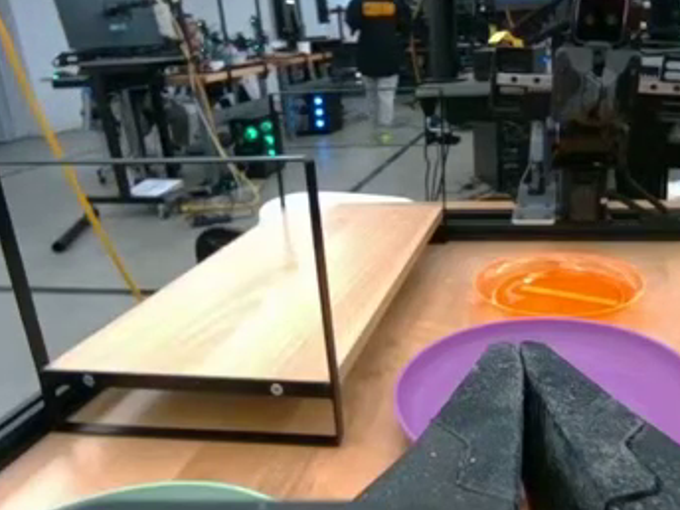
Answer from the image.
Is the camera closer to point (127, 232) than to point (319, 439)? (Y/N) N
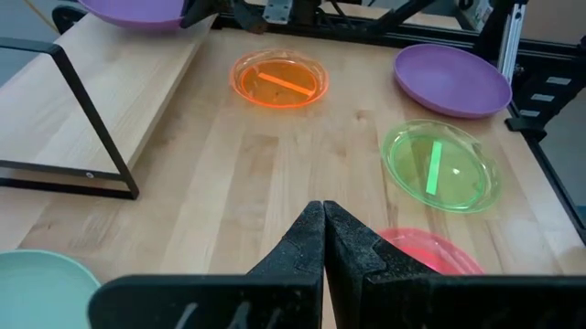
Is the camera closer to point (462, 221) than to the orange plate @ (278, 79)? (Y/N) Y
